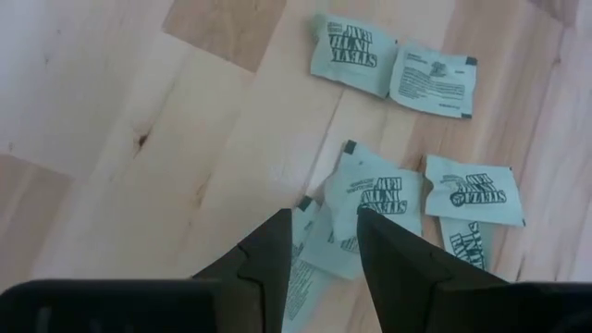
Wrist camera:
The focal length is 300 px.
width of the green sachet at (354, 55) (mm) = 41
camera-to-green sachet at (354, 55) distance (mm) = 151
